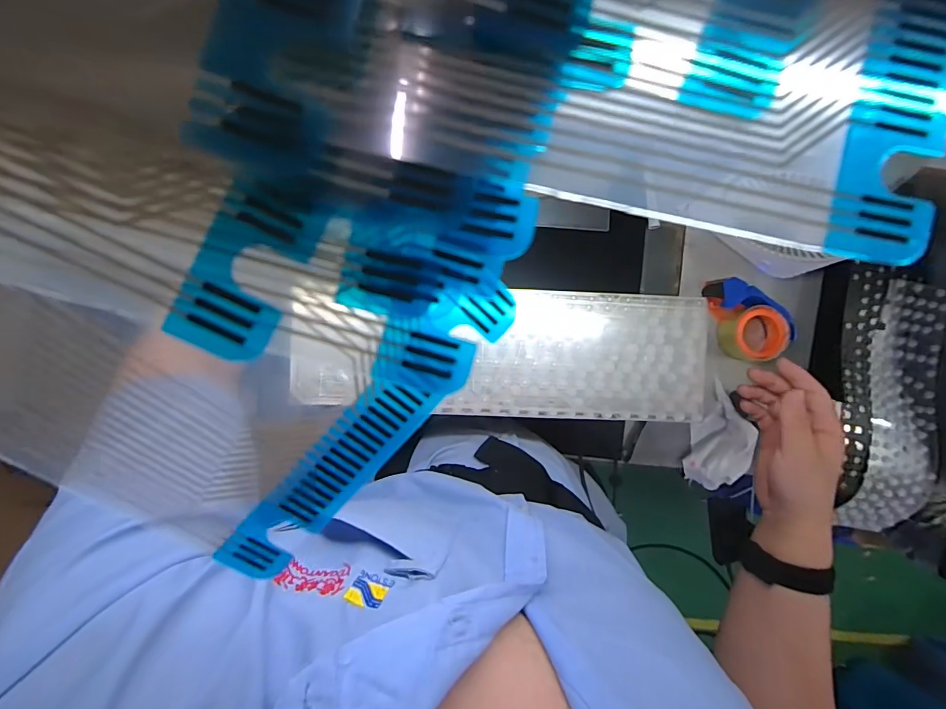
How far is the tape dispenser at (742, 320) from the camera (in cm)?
68.5
